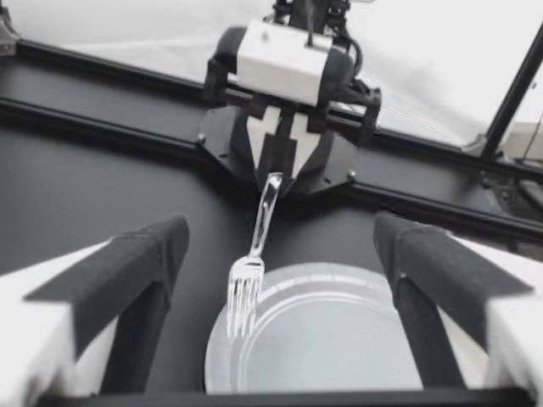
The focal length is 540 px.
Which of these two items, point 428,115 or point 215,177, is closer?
point 215,177

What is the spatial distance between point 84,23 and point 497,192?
2.216 ft

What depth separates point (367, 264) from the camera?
575 millimetres

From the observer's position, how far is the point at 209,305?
0.477m

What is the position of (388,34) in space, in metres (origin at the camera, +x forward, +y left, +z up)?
(0.878, -0.162, 0.271)

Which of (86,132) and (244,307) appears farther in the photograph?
(86,132)

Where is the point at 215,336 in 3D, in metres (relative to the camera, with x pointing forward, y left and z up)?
(0.430, 0.058, -0.108)

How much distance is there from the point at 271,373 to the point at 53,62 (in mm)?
574

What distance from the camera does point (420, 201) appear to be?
2.221ft

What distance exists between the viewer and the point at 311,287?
52.0 cm

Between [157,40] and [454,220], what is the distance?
0.561 m

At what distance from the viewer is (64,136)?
0.633m

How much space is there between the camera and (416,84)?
0.904m

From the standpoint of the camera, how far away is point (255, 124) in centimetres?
45.8

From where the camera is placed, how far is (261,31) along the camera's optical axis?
0.405 meters

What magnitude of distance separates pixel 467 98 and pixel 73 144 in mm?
602

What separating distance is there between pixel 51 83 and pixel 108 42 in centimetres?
17.5

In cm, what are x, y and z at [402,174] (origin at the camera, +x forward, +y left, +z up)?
(74.7, -15.7, 3.6)

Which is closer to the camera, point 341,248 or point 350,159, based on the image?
point 341,248

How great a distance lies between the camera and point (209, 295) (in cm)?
48.7

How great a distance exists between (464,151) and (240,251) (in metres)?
0.438

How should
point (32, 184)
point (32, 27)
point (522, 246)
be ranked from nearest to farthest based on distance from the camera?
point (32, 184) → point (522, 246) → point (32, 27)

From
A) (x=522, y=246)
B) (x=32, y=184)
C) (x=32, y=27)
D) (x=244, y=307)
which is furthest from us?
(x=32, y=27)
